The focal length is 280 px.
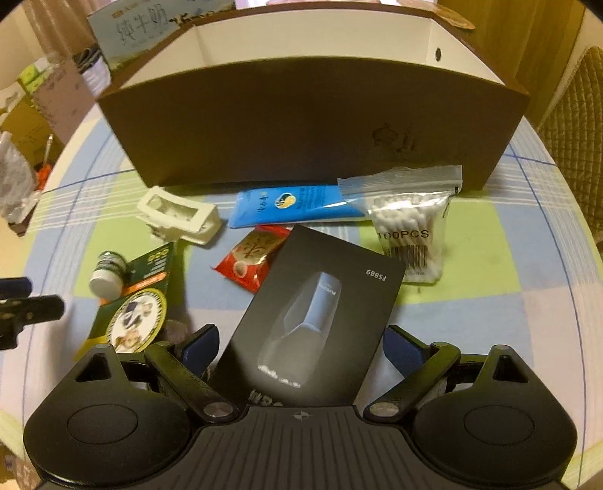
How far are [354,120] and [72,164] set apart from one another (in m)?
0.433

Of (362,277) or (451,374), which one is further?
(362,277)

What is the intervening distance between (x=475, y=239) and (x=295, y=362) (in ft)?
0.608

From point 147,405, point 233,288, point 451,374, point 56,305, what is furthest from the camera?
point 233,288

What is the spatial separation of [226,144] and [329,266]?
12.6 centimetres

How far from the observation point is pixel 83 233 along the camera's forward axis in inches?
10.25

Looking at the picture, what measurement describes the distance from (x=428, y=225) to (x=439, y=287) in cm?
6.5

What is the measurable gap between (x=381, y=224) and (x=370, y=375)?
0.328ft

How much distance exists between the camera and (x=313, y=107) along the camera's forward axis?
0.170 metres

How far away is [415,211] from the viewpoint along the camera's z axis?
0.152 m

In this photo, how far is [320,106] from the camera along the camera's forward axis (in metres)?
0.169

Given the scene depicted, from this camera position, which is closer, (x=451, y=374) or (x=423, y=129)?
(x=451, y=374)

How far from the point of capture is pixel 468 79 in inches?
5.05

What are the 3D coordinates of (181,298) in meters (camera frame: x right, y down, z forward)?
(-0.095, 0.031, 0.217)

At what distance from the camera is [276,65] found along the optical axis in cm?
14.2

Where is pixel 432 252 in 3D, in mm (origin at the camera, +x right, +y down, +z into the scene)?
(91, -5, 175)

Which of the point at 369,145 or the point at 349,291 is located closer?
the point at 349,291

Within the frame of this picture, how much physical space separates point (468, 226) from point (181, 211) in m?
0.254

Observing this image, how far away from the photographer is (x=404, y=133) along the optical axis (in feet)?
0.596

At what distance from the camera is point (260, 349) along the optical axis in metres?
0.147

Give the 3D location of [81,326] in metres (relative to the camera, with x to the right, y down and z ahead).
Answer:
(-0.205, 0.062, 0.206)

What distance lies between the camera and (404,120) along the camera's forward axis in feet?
0.560

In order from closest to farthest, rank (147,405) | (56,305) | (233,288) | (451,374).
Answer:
1. (147,405)
2. (451,374)
3. (56,305)
4. (233,288)
